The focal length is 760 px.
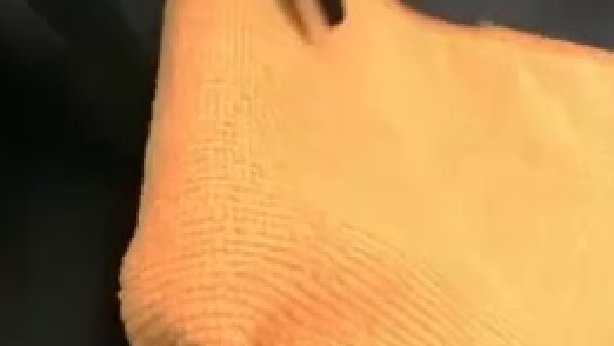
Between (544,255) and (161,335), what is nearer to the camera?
(161,335)

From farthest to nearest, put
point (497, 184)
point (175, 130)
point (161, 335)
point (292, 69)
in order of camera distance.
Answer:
point (497, 184) → point (292, 69) → point (175, 130) → point (161, 335)

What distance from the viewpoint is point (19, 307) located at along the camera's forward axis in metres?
0.143

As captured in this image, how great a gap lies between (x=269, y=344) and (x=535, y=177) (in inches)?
4.14

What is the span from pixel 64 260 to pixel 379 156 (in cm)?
7.1

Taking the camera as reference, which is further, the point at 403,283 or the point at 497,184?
the point at 497,184

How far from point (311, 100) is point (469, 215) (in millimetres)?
47

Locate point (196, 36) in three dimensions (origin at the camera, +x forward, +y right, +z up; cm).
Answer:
(15.2, -2.2, 2.6)

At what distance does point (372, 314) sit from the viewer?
0.460 ft

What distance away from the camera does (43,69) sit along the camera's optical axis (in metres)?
0.178

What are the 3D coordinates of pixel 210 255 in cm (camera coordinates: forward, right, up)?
(11.8, -1.5, -1.3)

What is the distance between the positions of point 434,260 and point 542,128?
0.070m

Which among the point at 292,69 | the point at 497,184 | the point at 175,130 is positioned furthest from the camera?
the point at 497,184

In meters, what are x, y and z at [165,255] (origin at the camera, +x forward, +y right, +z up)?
(0.118, -0.022, -0.013)

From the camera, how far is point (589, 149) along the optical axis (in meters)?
0.217

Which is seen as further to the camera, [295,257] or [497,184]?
[497,184]

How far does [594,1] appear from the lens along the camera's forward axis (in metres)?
0.270

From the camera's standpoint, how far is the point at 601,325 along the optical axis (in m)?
0.184

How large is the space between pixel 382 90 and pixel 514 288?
0.178ft

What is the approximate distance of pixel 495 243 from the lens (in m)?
0.182

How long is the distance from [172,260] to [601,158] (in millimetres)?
138

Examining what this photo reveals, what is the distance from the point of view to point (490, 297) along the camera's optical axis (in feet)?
0.552

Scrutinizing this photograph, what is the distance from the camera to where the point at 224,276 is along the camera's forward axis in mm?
116
